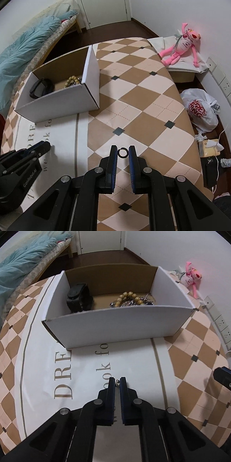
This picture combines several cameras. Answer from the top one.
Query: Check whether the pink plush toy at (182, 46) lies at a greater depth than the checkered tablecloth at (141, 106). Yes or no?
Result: yes
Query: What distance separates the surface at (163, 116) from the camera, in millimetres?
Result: 169 mm
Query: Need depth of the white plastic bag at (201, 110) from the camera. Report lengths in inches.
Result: 16.2 in
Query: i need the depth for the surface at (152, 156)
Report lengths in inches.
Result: 5.7 in
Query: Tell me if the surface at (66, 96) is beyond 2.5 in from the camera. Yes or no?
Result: yes
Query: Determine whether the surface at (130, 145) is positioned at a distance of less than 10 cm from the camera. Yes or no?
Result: no
